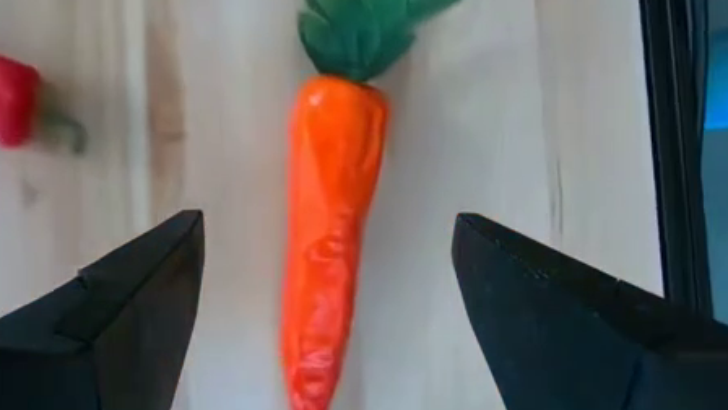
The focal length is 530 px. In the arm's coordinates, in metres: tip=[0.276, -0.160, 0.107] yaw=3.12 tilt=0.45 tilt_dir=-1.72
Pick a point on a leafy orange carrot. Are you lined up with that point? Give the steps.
Leafy orange carrot: pixel (327, 239)
Going straight down, the gripper lands at: (304, 218)
Error right in the image ≈ 0.009 m
Error up in the image ≈ -0.008 m
Image right, in the arm's axes = (cos(yaw), sin(yaw)) = (cos(3.12), sin(3.12)) = (-1.000, 0.022)
Image up, in the arm's axes = (-sin(yaw), cos(yaw)) = (-0.022, -1.000)
Move = error right * image right + error up * image up = 0.009 * (-1.000, 0.022) + (-0.008) * (-0.022, -1.000) = (-0.009, 0.008) m
Target = tip + move = (0.276, -0.160) + (-0.009, 0.008) = (0.267, -0.152) m
Length of the move = sqrt((-0.009)^2 + 0.008^2) = 0.012 m
Lined up (within 0.02 m)? 0.012 < 0.02, so yes
